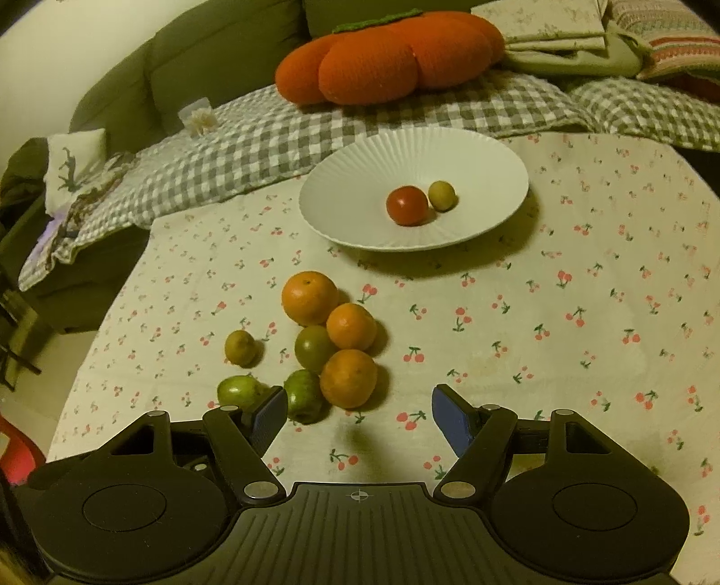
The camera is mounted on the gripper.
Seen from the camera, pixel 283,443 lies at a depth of 198 mm.
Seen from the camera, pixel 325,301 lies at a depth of 235 mm.
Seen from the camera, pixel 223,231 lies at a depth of 393 mm.
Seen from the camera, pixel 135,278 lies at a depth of 401 mm.
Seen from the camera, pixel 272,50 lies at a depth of 678 mm.
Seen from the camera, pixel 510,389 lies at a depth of 177 mm.
